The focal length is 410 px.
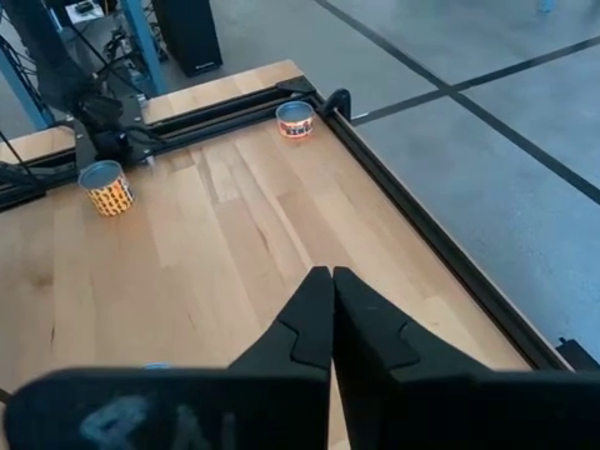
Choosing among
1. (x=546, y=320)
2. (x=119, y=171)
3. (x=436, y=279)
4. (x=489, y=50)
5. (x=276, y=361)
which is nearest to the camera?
(x=276, y=361)

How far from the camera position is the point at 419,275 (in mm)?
507

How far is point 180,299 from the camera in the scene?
51.1cm

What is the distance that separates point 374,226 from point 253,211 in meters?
0.177

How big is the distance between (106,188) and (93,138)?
0.144 meters

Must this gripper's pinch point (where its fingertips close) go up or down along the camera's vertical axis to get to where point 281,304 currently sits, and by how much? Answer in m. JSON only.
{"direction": "down", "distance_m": 0.079}

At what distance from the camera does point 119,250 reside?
573mm

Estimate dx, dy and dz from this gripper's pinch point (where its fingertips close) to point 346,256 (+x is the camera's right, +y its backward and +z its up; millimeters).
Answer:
(53, -425, -24)

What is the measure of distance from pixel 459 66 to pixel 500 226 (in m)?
1.284

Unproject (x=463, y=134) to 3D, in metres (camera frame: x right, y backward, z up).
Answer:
(0.807, -2.024, 0.450)

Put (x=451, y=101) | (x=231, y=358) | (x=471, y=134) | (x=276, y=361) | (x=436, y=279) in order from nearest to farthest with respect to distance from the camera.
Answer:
(x=276, y=361)
(x=231, y=358)
(x=436, y=279)
(x=471, y=134)
(x=451, y=101)

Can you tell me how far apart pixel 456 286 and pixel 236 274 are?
274 mm

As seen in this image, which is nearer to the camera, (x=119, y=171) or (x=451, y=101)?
(x=119, y=171)

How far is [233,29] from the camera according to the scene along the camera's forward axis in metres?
3.055

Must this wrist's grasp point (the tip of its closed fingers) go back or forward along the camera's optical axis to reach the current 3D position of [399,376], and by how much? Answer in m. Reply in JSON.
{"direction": "back", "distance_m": 0.051}

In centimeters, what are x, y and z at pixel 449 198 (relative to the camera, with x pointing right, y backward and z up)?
(63.5, -174.4, 11.5)

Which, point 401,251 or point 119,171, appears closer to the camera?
point 401,251

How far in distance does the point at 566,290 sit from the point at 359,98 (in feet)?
4.685

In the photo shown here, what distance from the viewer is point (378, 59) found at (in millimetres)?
2585

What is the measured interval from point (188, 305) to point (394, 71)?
7.676 feet

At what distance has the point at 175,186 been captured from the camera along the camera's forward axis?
653mm

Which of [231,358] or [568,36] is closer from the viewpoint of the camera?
[231,358]

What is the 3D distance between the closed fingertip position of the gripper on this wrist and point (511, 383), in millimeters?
76

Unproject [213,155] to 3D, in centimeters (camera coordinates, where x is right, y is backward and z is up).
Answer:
(-15.1, -69.7, 12.0)

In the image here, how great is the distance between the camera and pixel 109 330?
1.603 feet

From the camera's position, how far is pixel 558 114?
6.843ft

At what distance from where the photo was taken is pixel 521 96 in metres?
2.210
